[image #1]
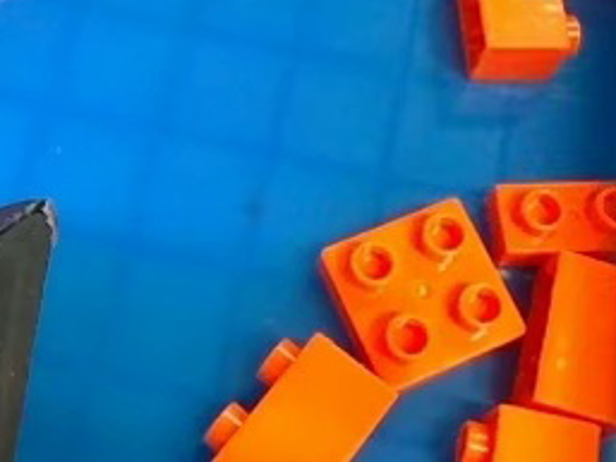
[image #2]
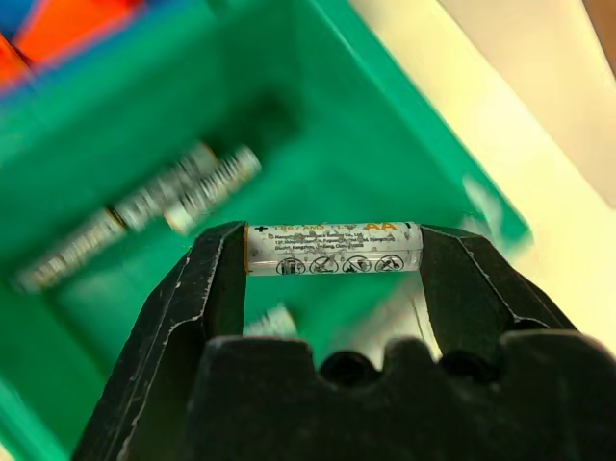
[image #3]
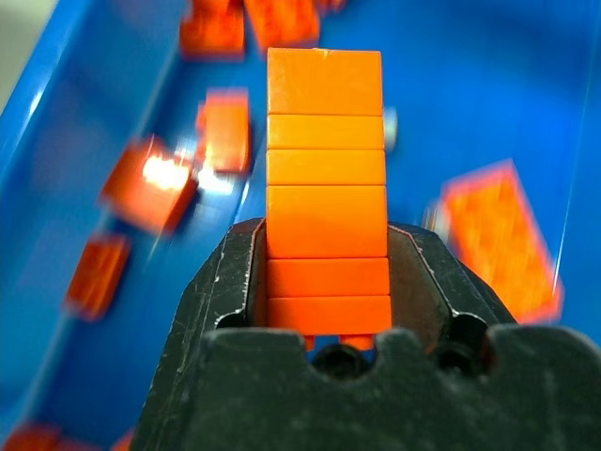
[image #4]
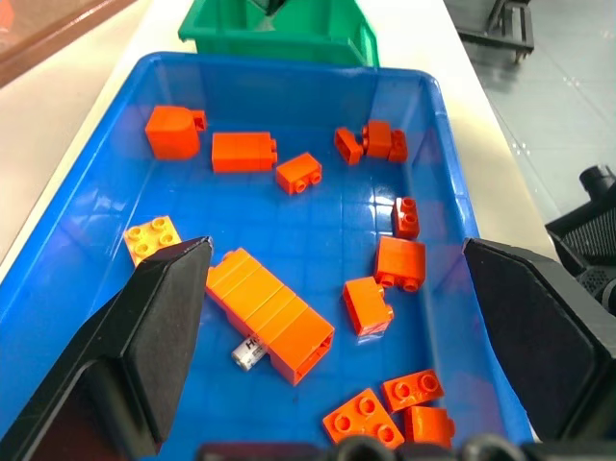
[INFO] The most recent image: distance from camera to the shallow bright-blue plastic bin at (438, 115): 26.2 cm
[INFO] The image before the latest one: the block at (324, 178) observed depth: 9.7 cm
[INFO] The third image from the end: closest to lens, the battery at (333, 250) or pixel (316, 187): The battery at (333, 250)
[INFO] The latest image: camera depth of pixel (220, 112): 31.6 cm
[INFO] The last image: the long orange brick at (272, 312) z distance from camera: 19.7 cm
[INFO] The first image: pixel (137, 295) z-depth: 17.9 cm
